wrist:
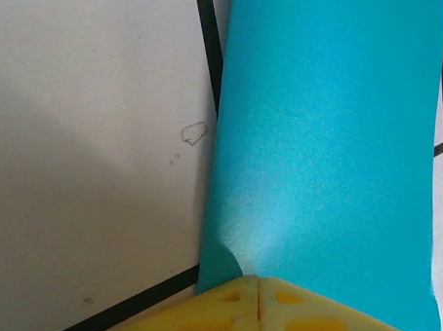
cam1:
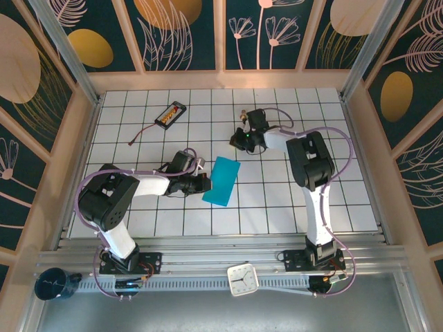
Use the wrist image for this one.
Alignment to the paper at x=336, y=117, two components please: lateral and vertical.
Right: 2.3 cm, then up: 3.5 cm
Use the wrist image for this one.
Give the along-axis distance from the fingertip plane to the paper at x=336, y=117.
About 3.1 cm
